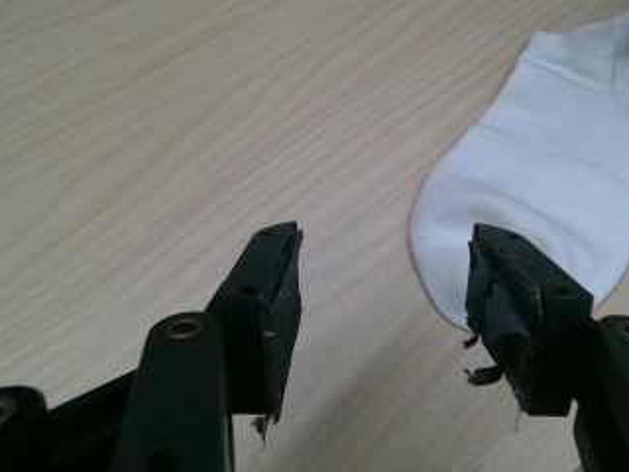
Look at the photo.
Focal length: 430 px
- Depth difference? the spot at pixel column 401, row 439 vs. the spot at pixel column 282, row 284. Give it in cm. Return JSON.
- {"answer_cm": 4.8}
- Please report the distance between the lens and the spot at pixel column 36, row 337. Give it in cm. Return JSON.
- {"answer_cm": 16.3}
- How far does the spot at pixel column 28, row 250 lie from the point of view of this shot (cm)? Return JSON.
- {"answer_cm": 18.3}
